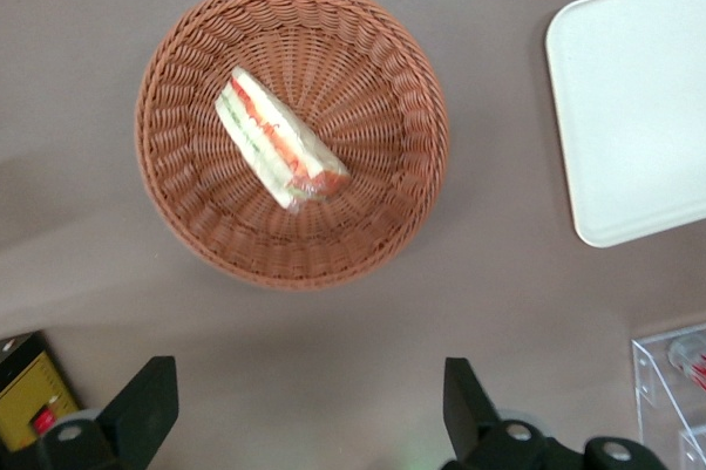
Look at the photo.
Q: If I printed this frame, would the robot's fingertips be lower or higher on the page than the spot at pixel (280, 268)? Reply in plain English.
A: In the frame, the robot's fingertips appear lower than the spot at pixel (280, 268).
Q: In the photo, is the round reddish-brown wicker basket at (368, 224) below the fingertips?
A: No.
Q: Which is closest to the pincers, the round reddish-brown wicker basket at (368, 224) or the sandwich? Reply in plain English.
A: Of the two candidates, the round reddish-brown wicker basket and the sandwich, the one nearest the TCP is the sandwich.
